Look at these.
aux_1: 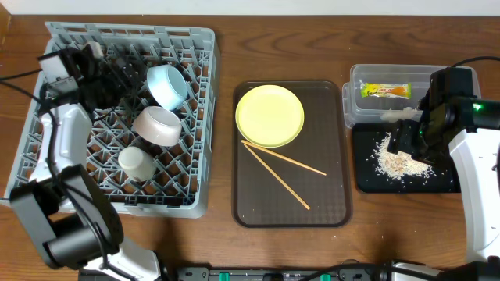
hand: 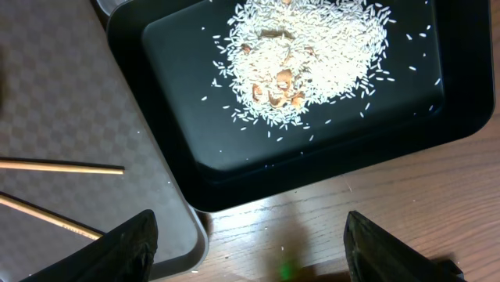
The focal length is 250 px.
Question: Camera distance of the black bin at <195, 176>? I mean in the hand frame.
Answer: Approx. 26.6 centimeters

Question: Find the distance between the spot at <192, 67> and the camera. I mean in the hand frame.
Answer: Approx. 23.6 centimeters

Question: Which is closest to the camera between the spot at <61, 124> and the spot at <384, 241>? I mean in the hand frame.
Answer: The spot at <384, 241>

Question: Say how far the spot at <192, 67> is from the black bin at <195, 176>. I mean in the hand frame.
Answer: Approx. 11.0 centimeters

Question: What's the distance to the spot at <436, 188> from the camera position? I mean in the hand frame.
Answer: Approx. 27.5 centimeters

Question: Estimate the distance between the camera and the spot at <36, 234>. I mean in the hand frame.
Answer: Approx. 30.2 centimeters

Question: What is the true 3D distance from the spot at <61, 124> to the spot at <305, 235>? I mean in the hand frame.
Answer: Approx. 29.2 centimeters

